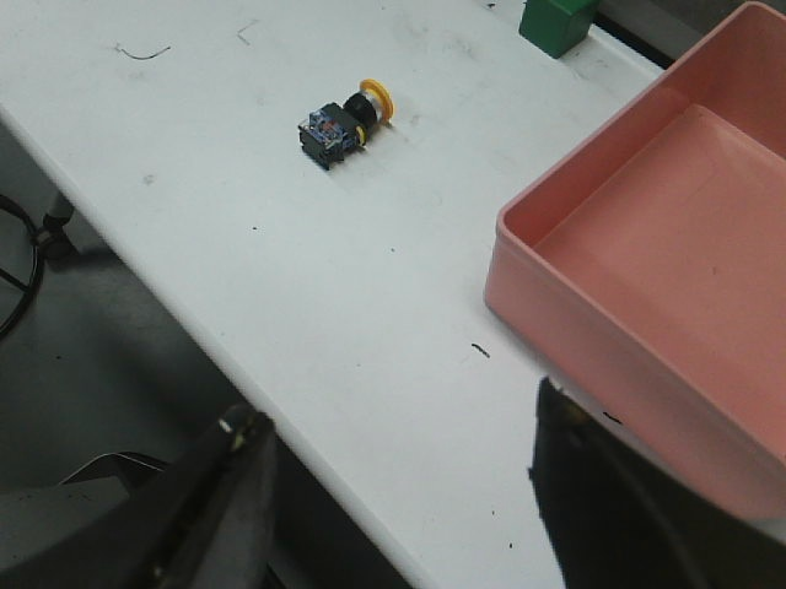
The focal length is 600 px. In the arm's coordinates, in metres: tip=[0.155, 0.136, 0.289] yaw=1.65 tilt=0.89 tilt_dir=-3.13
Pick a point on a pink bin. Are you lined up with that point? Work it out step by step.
Pink bin: pixel (636, 270)
Going straight down, the gripper lands at: (366, 577)
Gap right in the image ≈ 0.205 m
Gap up in the image ≈ 0.208 m
Image right, in the arm's axes = (cos(yaw), sin(yaw)) = (cos(1.65), sin(1.65)) = (-0.079, 0.997)
Image up, in the arm's axes = (-sin(yaw), cos(yaw)) = (-0.997, -0.079)
Move = gap right × image right + gap up × image up = 0.205 × (-0.079, 0.997) + 0.208 × (-0.997, -0.079) = (-0.224, 0.188) m
New position = tip + move = (0.155, 0.136) + (-0.224, 0.188) = (-0.069, 0.324) m
Length of the move = √((-0.224)² + 0.188²) = 0.292 m
Lined up (within 0.02 m)? 0.292 ≥ 0.02, so no
